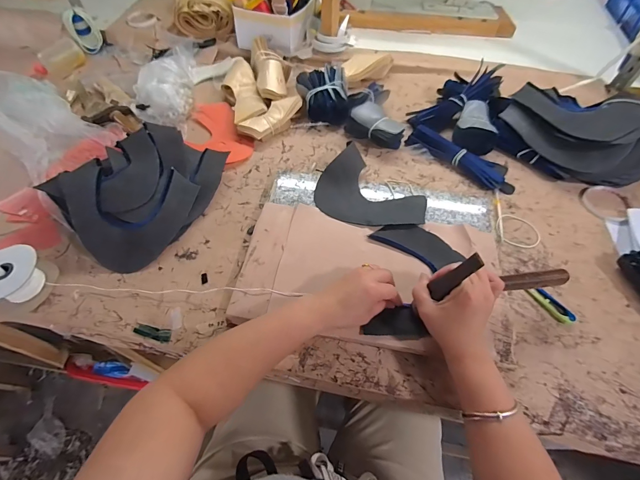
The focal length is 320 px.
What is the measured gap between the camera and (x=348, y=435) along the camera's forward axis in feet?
1.868

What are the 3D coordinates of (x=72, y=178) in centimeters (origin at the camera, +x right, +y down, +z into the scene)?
(-40.0, -10.0, 51.9)

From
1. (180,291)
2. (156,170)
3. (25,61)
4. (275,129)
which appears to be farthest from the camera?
(25,61)

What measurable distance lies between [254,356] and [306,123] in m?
0.523

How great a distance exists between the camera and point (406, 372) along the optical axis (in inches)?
17.34

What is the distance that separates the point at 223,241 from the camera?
55.1cm

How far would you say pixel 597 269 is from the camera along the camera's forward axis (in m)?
0.523

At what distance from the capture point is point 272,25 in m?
0.775

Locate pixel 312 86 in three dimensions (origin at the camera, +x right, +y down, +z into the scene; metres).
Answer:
(-0.016, -0.328, 0.687)

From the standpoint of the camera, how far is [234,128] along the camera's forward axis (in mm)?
699

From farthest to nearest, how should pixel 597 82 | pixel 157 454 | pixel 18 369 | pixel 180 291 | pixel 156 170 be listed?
pixel 18 369 > pixel 597 82 > pixel 156 170 > pixel 180 291 > pixel 157 454

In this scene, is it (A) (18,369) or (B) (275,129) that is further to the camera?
(A) (18,369)

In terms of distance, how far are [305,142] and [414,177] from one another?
239 mm

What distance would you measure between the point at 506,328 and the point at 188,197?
536 millimetres

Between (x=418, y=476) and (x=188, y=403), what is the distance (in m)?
0.403

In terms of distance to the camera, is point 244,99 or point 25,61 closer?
point 244,99

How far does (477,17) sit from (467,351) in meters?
0.955

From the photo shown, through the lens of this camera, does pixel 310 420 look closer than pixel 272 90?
Yes

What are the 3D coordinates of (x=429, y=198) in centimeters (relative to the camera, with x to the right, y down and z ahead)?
(19.6, -7.5, 58.2)

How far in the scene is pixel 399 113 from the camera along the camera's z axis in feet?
2.410

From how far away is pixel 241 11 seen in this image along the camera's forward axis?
763 millimetres

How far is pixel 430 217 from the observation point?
1.836 ft

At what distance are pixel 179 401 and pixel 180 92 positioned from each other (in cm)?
65.1
